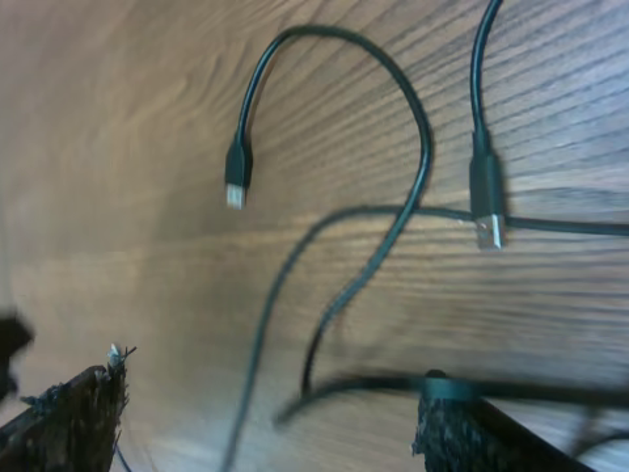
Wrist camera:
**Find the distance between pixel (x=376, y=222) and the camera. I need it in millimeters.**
225 mm

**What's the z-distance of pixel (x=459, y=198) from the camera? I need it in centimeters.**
20.0 cm

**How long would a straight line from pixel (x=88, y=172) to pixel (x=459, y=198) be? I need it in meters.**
0.371 m

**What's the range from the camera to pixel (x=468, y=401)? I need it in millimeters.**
79 mm

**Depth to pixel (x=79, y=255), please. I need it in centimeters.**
43.9 cm

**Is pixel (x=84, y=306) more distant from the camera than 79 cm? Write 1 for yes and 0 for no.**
0

